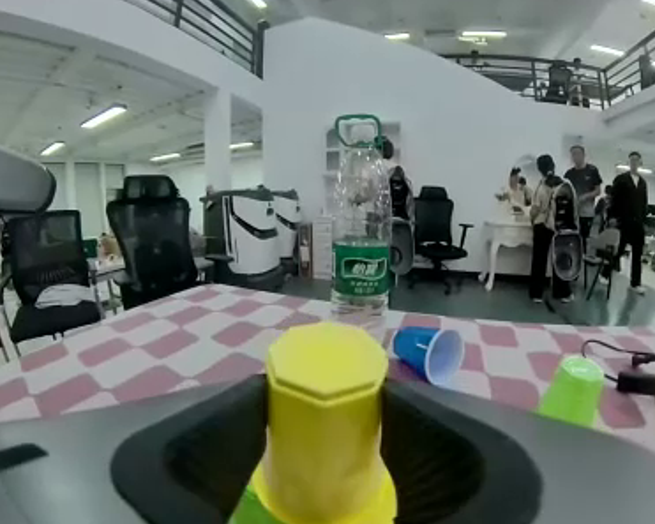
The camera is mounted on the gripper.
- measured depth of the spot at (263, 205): 258.8 centimetres
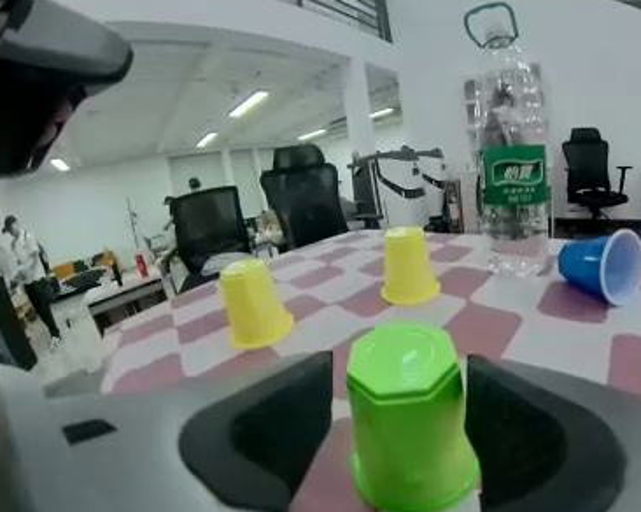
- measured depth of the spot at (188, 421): 6.0 centimetres
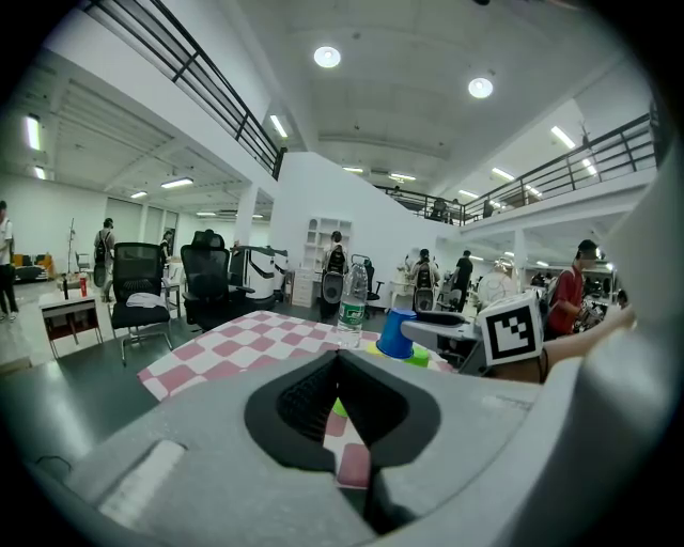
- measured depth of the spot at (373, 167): 690.8 centimetres
